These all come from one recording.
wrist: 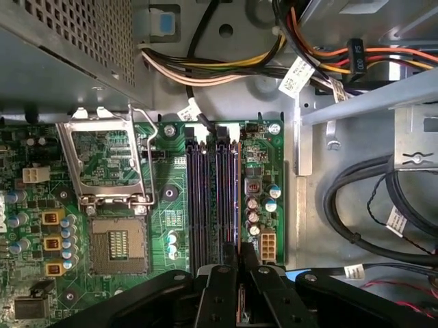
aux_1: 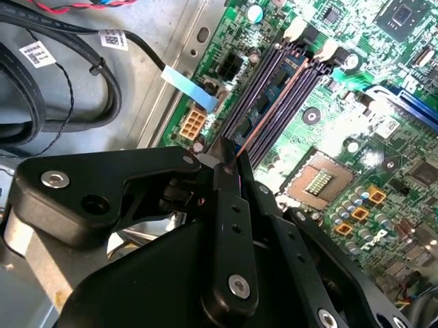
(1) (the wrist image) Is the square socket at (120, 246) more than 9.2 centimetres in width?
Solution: no
